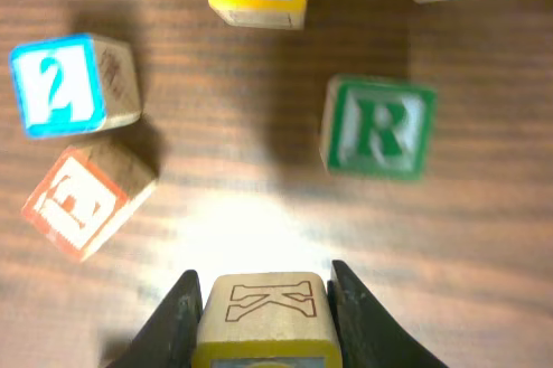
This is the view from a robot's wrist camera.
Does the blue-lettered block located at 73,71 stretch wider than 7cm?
no

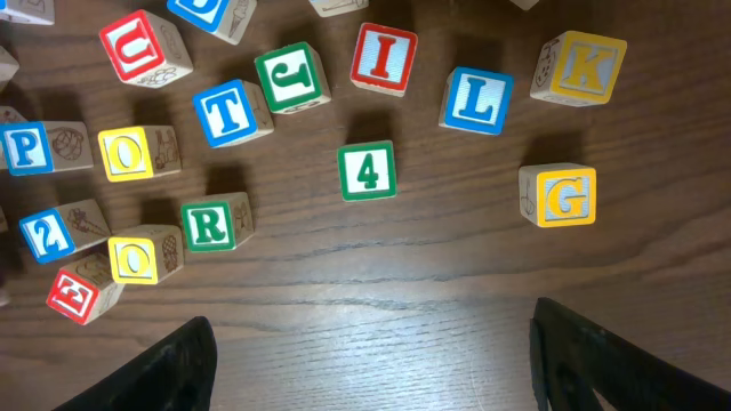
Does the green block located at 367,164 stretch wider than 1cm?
yes

